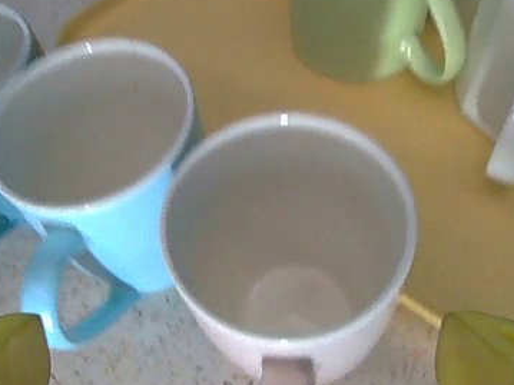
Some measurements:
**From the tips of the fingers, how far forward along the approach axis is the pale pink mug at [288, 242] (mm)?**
Around 145 millimetres

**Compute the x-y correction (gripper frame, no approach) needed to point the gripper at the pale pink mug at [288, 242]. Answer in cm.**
Right 2.4 centimetres, down 9.0 centimetres

